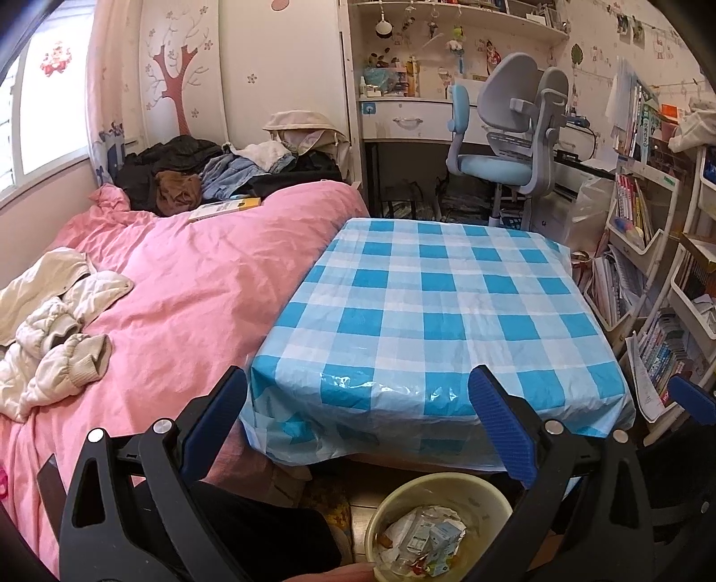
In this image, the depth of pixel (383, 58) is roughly 1.216 meters.
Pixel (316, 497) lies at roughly 0.460 meters from the camera.
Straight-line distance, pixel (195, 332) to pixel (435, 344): 0.313 meters.
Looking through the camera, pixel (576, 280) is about 0.862 meters away.
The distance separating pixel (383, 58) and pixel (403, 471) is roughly 1.943 meters.
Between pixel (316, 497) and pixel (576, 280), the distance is 1.164 meters.
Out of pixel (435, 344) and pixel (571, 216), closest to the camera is pixel (435, 344).
